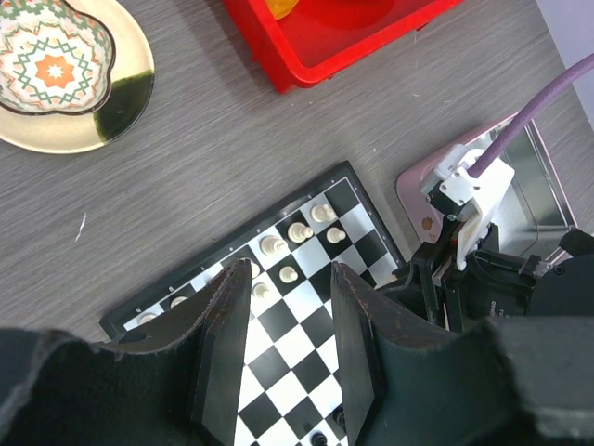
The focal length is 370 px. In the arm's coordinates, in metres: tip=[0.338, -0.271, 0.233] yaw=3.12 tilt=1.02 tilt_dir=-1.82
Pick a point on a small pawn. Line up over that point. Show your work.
Small pawn: at (298, 232)
Spot straight below the gripper: (216, 265)
Error right in the picture ≈ 0.075 m
Error up in the picture ≈ 0.032 m
Picture right, in the arm's axes = (cos(yaw), sin(yaw)) = (cos(3.12), sin(3.12)) = (-1.000, 0.022)
Picture up, in the arm's axes = (-sin(yaw), cos(yaw)) = (-0.022, -1.000)
Move = error right × picture right + error up × picture up = 0.075 × (-1.000, 0.022) + 0.032 × (-0.022, -1.000) = (-0.076, -0.030) m
New position = tip + move = (0.338, -0.271) + (-0.076, -0.030) = (0.262, -0.301) m
Distance to move = √((-0.076)² + (-0.030)²) = 0.082 m
Lined up before moving (within 0.02 m)? 0.082 ≥ 0.02, so no
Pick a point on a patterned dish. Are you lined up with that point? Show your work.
Patterned dish: at (57, 48)
Spot straight below the gripper: (216, 265)
Error right in the picture ≈ -0.138 m
Error up in the picture ≈ 0.180 m
Picture right, in the arm's axes = (cos(yaw), sin(yaw)) = (cos(3.12), sin(3.12)) = (-1.000, 0.022)
Picture up, in the arm's axes = (-sin(yaw), cos(yaw)) = (-0.022, -1.000)
Move = error right × picture right + error up × picture up = -0.138 × (-1.000, 0.022) + 0.180 × (-0.022, -1.000) = (0.134, -0.183) m
New position = tip + move = (0.338, -0.271) + (0.134, -0.183) = (0.472, -0.454) m
Distance to move = √(0.134² + (-0.183)²) = 0.227 m
Lined up (within 0.02 m)? 0.227 ≥ 0.02, so no
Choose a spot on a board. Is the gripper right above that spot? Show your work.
Board: at (290, 395)
Spot straight below the gripper: (216, 265)
Error right in the picture ≈ 0.071 m
Error up in the picture ≈ -0.126 m
Picture right, in the arm's axes = (cos(yaw), sin(yaw)) = (cos(3.12), sin(3.12)) = (-1.000, 0.022)
Picture up, in the arm's axes = (-sin(yaw), cos(yaw)) = (-0.022, -1.000)
Move = error right × picture right + error up × picture up = 0.071 × (-1.000, 0.022) + (-0.126) × (-0.022, -1.000) = (-0.068, 0.128) m
New position = tip + move = (0.338, -0.271) + (-0.068, 0.128) = (0.270, -0.143) m
Distance to move = √((-0.068)² + 0.128²) = 0.145 m
Lined up (within 0.02 m)? 0.145 ≥ 0.02, so no
